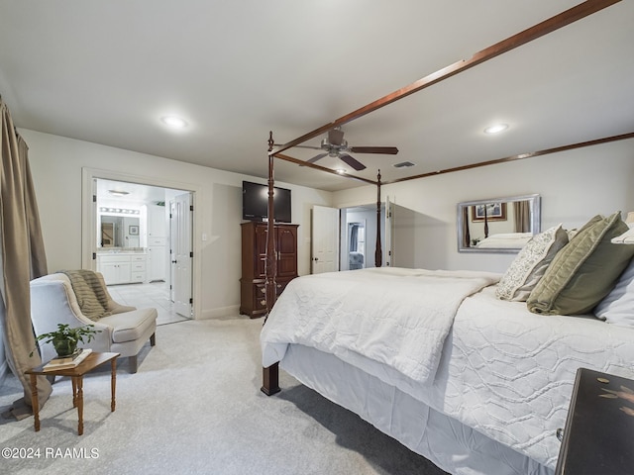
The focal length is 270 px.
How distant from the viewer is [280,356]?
79.0 inches

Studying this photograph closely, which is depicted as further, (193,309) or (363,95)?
(193,309)

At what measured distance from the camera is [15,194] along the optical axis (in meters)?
2.03

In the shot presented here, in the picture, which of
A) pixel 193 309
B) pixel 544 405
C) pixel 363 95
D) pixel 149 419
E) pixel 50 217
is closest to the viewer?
pixel 544 405

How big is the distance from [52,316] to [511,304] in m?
3.25

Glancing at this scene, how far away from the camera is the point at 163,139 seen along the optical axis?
304 cm

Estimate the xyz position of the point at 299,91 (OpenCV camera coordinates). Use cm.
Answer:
(-13, -113, 207)

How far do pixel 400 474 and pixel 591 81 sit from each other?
283 cm

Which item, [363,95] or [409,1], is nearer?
[409,1]

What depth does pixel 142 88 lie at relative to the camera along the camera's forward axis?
2043 millimetres

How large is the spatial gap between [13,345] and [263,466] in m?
1.93

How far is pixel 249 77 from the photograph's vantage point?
75.3 inches

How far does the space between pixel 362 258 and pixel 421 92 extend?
236 inches

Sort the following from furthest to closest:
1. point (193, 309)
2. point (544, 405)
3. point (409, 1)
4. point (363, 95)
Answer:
point (193, 309), point (363, 95), point (409, 1), point (544, 405)

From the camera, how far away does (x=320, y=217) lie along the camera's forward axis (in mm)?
5430

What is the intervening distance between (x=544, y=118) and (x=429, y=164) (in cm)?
153

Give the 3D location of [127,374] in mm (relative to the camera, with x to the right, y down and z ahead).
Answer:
(-1686, 1219, 2369)

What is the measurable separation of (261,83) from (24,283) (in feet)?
7.46

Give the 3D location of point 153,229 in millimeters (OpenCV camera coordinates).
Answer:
(-4769, -245, 7754)

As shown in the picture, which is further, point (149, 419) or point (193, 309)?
point (193, 309)

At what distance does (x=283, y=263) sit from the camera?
4.60 metres

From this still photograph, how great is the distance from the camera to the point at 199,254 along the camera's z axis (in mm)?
4070

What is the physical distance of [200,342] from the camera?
3123 millimetres
